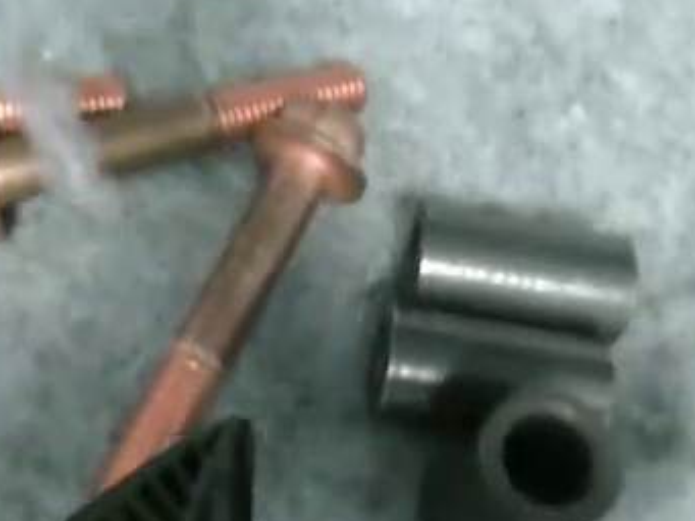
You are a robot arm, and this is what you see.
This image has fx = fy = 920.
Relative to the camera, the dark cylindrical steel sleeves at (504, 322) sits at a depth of 15 cm.
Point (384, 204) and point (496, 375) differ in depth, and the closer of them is point (496, 375).
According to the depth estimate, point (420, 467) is 14 cm from the camera.
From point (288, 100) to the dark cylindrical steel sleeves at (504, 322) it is 5 cm.
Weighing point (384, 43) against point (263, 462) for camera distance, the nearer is point (263, 462).
